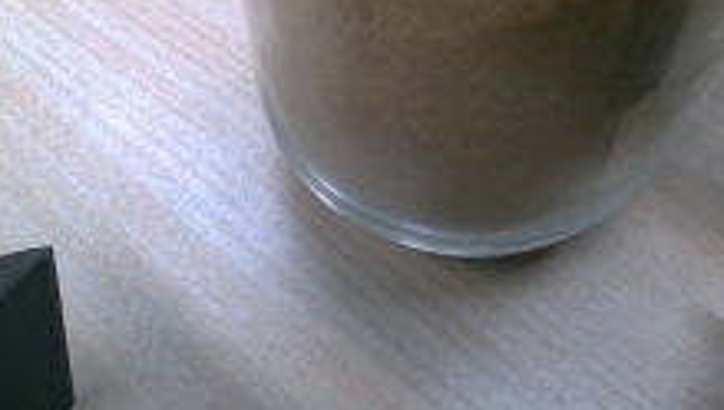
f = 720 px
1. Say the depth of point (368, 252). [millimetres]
~146 mm
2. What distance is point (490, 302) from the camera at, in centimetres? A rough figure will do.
~14 cm
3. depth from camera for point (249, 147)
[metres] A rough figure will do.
~0.16 m
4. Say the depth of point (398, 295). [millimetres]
~142 mm
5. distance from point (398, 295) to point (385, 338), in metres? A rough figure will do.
~0.01 m
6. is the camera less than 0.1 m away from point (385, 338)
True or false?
False
